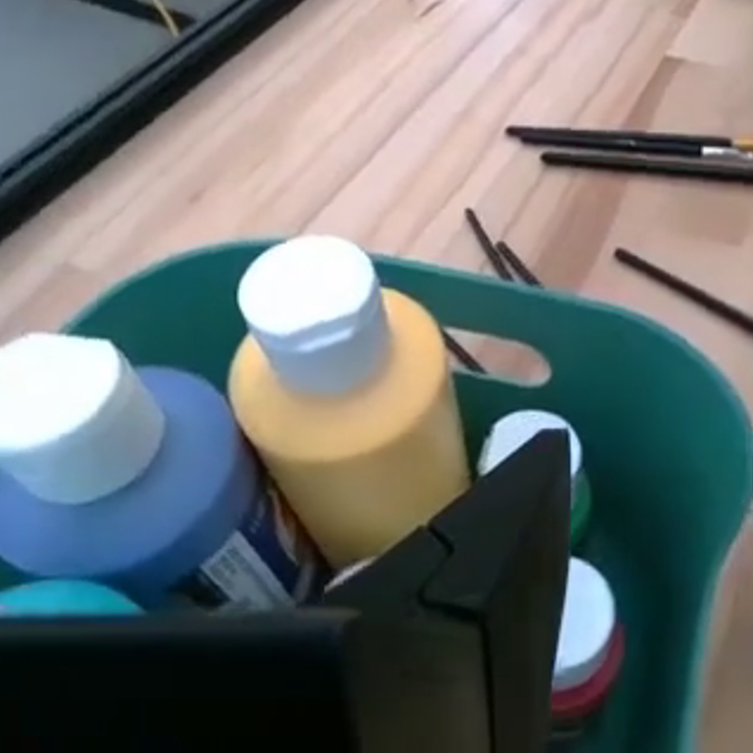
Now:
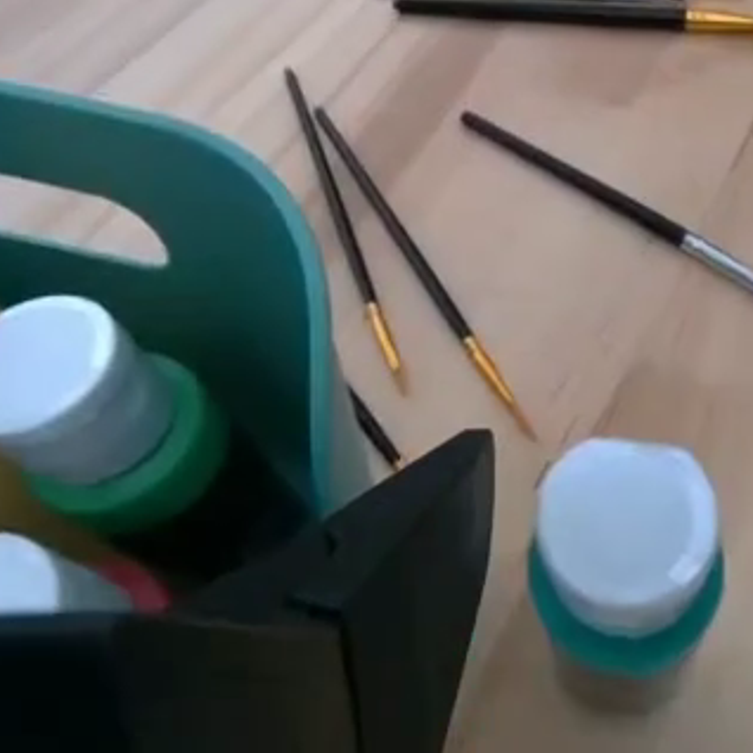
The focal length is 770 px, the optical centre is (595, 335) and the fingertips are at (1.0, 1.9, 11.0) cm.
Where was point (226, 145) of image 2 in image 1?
[642, 319]
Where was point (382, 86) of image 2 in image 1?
[545, 224]
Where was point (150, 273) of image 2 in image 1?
[525, 390]
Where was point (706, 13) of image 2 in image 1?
out of view
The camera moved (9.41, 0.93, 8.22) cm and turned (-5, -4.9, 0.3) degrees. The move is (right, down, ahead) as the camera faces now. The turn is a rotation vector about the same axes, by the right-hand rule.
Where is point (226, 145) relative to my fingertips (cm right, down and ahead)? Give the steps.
Match in image 1: (642, 319)
Lens distortion: small
Corrected for the turn = (642, 319) rotated by (5, 4.9, -0.3) degrees = (709, 251)
Shift in x = 709 - 226 = 483 px
Pixels from centre = 709 - 595 = 114 px
Depth = (focal length * move right - pixels from centre * move ahead) / shift = (770 * 9.41 - 114 * 8.22) / 483 = (7245.7 - 937.08) / 483 = 6308.62 / 483 = 13.1 cm
Right of the camera = (x - centre x) * depth / focal length = (226 - 595) * 13.1 / 770 = -6.3 cm
Down from the camera = (y - centre y) * depth / focal length = (145 - 335) * 13.1 / 770 = -3.2 cm
From the fingertips = (right, down, depth) - fingertips = (-6.3, -3.2, 13.1) - (1.0, 1.9, 11.0) = (-7.3, -5.1, 2.1) cm
Would closing now pinch that exact spot? no
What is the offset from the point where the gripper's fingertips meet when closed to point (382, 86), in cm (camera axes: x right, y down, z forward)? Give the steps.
Match in image 1: (545, 224)
Lens distortion: small
Corrected for the turn = (545, 224) rotated by (5, 4.9, -0.3) degrees = (610, 155)
Shift in x = 610 - 382 = 228 px
Pixels from centre = 610 - 595 = 15 px
Depth = (focal length * move right - pixels from centre * move ahead) / shift = (770 * 9.41 - 15 * 8.22) / 228 = (7245.7 - 123.3) / 228 = 7122.4 / 228 = 31.2 cm
Right of the camera = (x - centre x) * depth / focal length = (382 - 595) * 31.2 / 770 = -8.6 cm
Down from the camera = (y - centre y) * depth / focal length = (86 - 335) * 31.2 / 770 = -10.1 cm
From the fingertips = (right, down, depth) - fingertips = (-8.6, -10.1, 31.2) - (1.0, 1.9, 11.0) = (-9.6, -12.0, 20.2) cm
Would closing now pinch that exact spot? no
